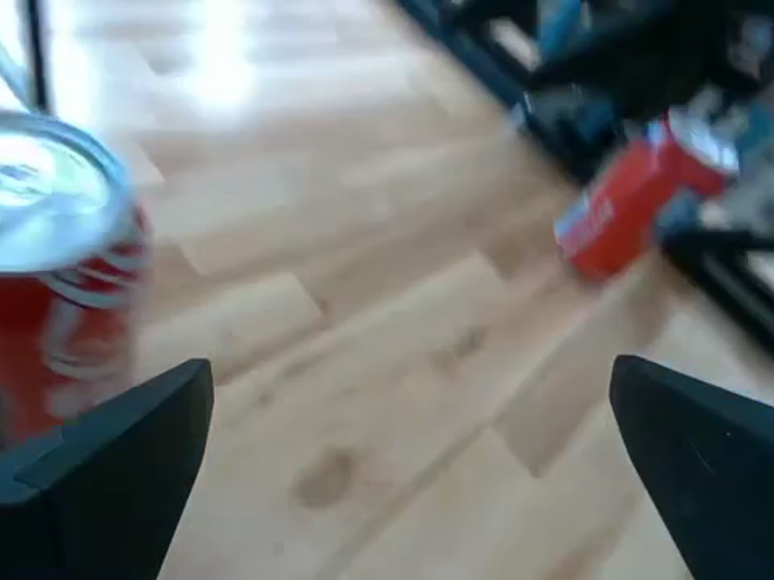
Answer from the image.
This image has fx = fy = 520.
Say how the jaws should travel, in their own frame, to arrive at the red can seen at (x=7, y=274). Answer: left: 3.5 in, up: 0.8 in and forward: 0.4 in
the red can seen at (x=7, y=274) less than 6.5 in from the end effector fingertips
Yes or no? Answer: yes
